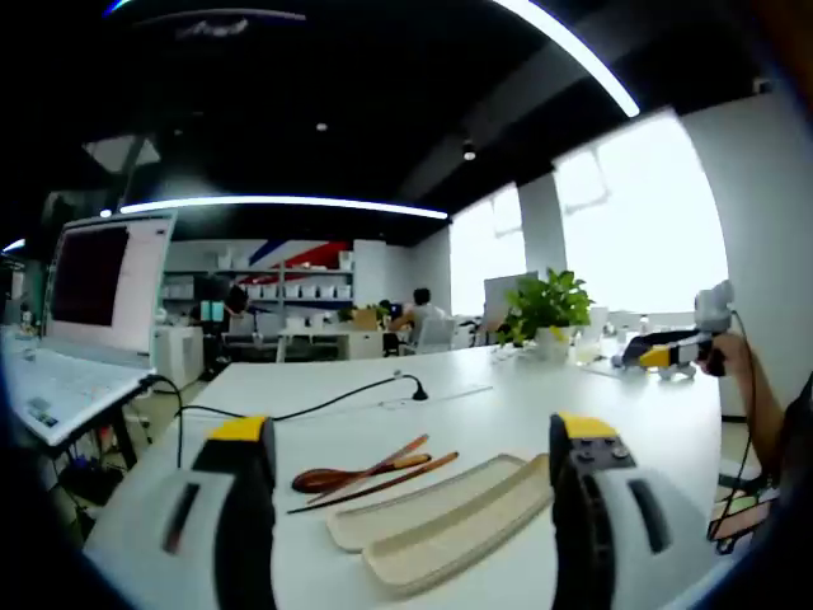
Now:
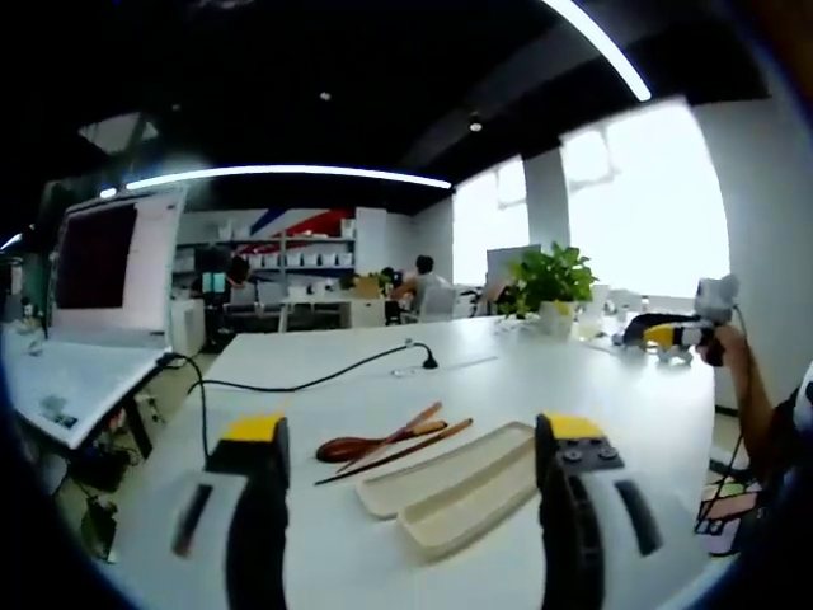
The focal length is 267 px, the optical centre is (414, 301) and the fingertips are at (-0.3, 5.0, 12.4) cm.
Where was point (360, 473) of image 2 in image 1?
[333, 505]
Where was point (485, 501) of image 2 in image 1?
[462, 538]
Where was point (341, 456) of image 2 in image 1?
[316, 487]
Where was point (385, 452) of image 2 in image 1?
[362, 485]
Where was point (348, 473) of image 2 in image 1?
[321, 504]
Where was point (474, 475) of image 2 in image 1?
[454, 511]
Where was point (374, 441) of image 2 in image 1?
[351, 473]
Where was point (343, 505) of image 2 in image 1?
[312, 536]
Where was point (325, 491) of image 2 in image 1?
[297, 520]
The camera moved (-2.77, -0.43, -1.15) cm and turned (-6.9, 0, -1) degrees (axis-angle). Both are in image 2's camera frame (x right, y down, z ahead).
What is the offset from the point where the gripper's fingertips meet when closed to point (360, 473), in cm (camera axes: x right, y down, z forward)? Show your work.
Match in image 1: (333, 505)
Lens distortion: too large to triangulate
Estimated depth ≈ 24.1 cm
Right of the camera ≈ -5.9 cm
Down from the camera ≈ 18.6 cm
Offset = (right, down, depth) − fingertips = (-5.9, 18.6, 24.1) − (-0.3, 5.0, 12.4) = (-5.6, 13.6, 11.7) cm
If I closed now, would that point be between the fingertips? no
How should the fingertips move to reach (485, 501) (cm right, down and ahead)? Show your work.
Match in image 1: (462, 538)
Lens distortion: too large to triangulate
Estimated depth ≈ 19.2 cm
Right of the camera ≈ 6.7 cm
Down from the camera ≈ 18.8 cm
Offset = (right, down, depth) − fingertips = (6.7, 18.8, 19.2) − (-0.3, 5.0, 12.4) = (7.0, 13.8, 6.8) cm
If I closed now, would that point be between the fingertips? no
